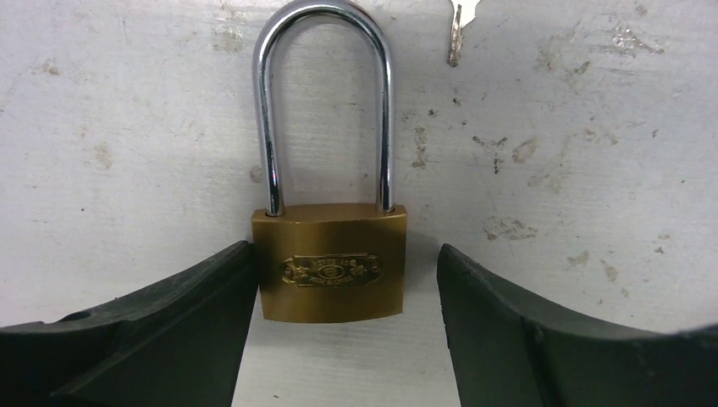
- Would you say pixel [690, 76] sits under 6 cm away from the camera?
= No.
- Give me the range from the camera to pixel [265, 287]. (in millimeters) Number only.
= 141
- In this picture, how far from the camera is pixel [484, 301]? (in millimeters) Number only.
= 92
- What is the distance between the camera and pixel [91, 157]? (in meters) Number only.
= 0.137
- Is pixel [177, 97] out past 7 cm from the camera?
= Yes.
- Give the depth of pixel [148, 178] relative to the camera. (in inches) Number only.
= 5.5
